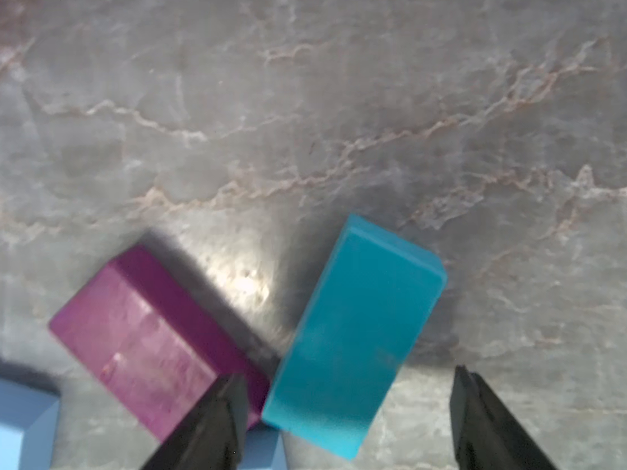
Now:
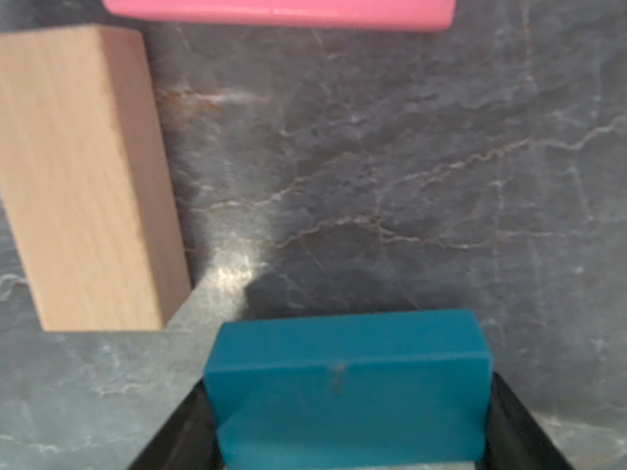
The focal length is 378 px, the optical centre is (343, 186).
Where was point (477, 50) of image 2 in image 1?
out of view
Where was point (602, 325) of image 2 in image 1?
out of view
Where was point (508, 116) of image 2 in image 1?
out of view
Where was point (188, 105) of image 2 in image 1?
out of view
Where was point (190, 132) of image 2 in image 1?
out of view
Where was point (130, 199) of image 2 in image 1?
out of view
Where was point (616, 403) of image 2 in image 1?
out of view
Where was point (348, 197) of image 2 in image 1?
out of view
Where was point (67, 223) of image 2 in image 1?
out of view
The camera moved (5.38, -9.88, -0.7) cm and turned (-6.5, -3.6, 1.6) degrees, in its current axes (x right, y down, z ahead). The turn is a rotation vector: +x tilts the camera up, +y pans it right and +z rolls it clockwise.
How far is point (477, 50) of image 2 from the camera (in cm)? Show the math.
Same point in image 1: out of view, so can't triangulate
Depth by eye ≈ 7.6 cm
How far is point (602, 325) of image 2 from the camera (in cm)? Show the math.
Same point in image 1: out of view, so can't triangulate
Depth by eye ≈ 9.1 cm
